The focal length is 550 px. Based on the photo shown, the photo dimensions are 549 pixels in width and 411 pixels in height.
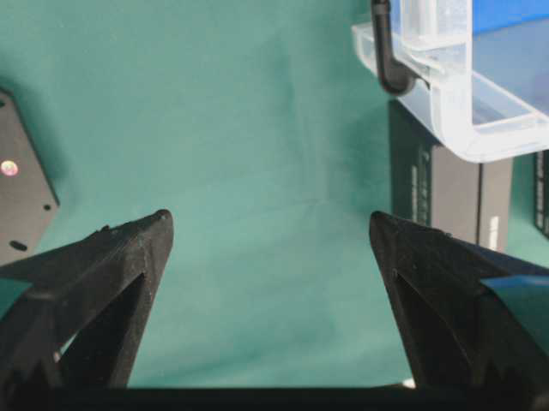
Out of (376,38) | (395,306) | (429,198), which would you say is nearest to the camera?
(395,306)

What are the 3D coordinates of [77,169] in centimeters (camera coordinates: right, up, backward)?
(-13.8, 2.3, -40.0)

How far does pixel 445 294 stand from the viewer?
0.106 metres

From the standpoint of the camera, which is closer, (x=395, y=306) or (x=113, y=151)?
(x=395, y=306)

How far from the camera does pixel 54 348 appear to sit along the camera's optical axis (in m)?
0.094

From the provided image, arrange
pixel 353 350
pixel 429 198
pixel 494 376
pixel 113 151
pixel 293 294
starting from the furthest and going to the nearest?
1. pixel 353 350
2. pixel 293 294
3. pixel 113 151
4. pixel 429 198
5. pixel 494 376

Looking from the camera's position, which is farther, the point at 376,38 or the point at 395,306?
the point at 376,38

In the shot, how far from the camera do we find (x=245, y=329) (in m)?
0.493

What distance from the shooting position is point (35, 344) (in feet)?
0.294

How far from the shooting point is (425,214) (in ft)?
1.199

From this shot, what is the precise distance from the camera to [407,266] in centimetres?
12.9

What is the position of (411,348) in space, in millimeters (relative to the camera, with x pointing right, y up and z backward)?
(35, -35, -130)

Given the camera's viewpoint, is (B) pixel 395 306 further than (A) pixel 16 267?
Yes

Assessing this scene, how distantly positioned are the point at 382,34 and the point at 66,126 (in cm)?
22.6

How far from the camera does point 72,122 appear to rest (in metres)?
0.383

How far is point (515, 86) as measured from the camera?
0.314m

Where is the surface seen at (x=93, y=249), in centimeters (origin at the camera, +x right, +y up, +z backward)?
(-3.9, -1.1, -12.3)

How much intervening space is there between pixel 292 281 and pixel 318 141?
5.13 inches

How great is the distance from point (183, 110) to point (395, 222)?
0.271 metres

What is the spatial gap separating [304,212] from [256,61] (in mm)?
130

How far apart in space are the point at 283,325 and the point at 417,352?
0.378m

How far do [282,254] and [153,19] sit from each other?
0.213 metres

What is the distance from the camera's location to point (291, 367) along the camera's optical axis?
524mm
